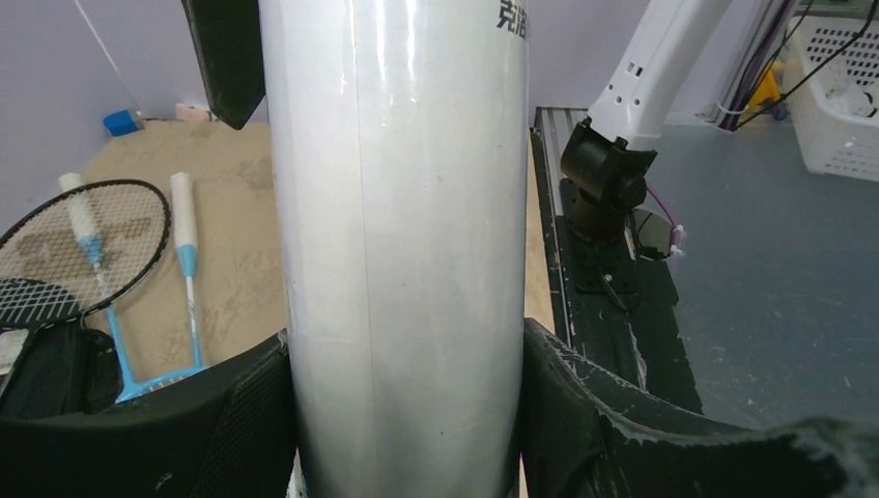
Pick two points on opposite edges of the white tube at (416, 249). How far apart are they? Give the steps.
Real size: about 5.3 cm
Edges: (283, 249), (523, 249)
Size in the image = 523 - 283 = 240 px
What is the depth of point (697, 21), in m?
0.372
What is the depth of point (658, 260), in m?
0.531
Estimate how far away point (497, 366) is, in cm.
10.0
